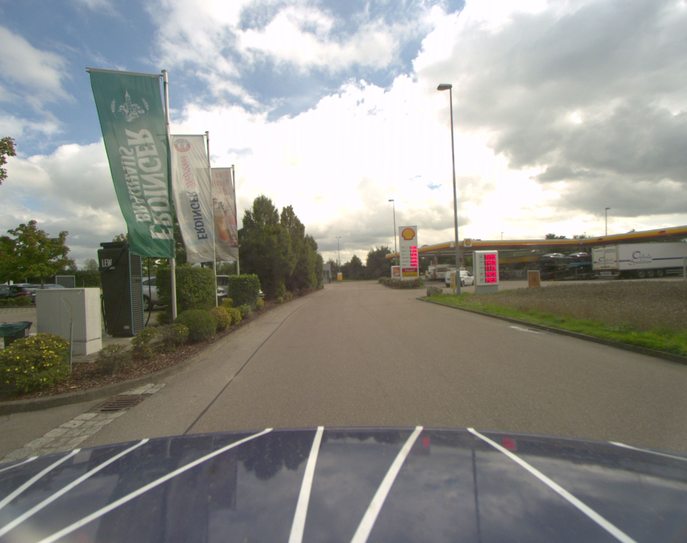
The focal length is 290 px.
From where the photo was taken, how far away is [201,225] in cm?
966

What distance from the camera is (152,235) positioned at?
661cm

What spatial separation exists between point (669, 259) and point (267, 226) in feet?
152

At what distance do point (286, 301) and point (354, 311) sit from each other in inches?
226

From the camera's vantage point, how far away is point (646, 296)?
11.8 metres

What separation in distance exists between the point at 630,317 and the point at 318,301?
14782 mm

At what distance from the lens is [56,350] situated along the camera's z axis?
163 inches

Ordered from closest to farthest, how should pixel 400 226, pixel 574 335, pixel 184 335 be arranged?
pixel 184 335, pixel 574 335, pixel 400 226

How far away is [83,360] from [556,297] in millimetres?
16239

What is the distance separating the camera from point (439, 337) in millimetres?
7753

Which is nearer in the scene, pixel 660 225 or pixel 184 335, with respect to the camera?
pixel 184 335

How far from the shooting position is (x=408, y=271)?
34.6 meters

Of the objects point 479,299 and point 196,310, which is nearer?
point 196,310

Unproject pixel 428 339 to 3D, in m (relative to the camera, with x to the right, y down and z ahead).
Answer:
(2.11, 1.73, 7.59)

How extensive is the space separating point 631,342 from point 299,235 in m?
19.3

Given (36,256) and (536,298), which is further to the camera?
(36,256)

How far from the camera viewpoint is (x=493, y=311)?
11410mm

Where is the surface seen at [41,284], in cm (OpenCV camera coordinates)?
(-1976, 83, 1750)

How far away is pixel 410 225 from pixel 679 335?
29.4m

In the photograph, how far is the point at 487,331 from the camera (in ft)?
28.1

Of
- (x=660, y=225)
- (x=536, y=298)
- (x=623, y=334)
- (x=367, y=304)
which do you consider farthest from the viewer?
(x=660, y=225)

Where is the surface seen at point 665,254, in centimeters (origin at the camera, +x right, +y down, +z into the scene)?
(3678, -193, 3686)

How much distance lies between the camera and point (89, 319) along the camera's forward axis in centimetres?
528
